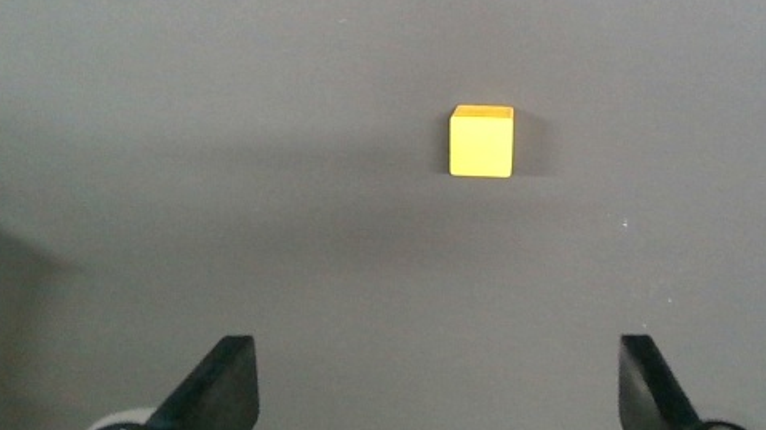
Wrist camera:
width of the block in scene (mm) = 52
